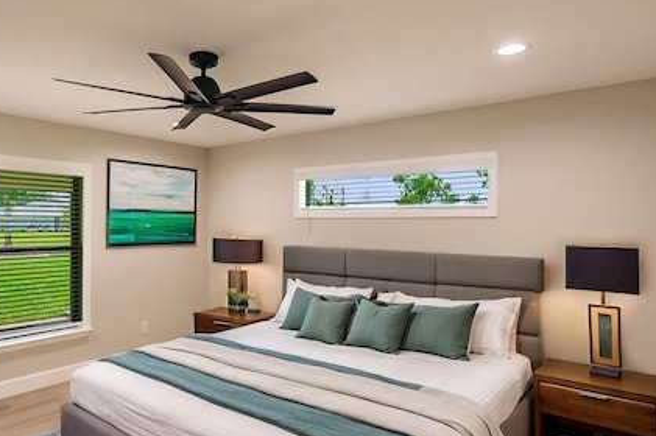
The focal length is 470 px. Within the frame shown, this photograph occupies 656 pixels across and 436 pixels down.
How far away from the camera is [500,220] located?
156 inches

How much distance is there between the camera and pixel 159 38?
7.90 feet

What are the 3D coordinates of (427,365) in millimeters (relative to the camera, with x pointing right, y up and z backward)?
(636, -964, -3175)

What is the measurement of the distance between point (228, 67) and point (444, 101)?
186 centimetres

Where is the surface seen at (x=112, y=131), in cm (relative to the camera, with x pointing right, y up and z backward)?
(-224, 90, -472)

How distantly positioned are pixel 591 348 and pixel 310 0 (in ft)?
9.49

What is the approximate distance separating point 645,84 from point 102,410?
4.04 metres

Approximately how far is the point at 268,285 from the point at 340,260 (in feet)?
3.58

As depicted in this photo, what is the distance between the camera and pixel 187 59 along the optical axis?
2.71 m

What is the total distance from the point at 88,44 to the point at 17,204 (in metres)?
2.37

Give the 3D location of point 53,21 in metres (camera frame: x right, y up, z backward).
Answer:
(-1.33, 0.96, -2.18)

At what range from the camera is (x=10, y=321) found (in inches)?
159

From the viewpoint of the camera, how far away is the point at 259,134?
506 centimetres

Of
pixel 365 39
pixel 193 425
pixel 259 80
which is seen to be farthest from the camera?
pixel 259 80

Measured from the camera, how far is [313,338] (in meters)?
3.75

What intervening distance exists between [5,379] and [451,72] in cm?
444

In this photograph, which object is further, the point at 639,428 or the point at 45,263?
the point at 45,263

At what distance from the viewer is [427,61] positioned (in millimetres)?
2964

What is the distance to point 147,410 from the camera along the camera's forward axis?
2.36 metres

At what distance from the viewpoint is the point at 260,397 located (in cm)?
243

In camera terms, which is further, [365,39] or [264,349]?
[264,349]

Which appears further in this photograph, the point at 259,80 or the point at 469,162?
the point at 469,162

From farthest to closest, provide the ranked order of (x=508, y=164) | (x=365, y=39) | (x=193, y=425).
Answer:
(x=508, y=164)
(x=365, y=39)
(x=193, y=425)
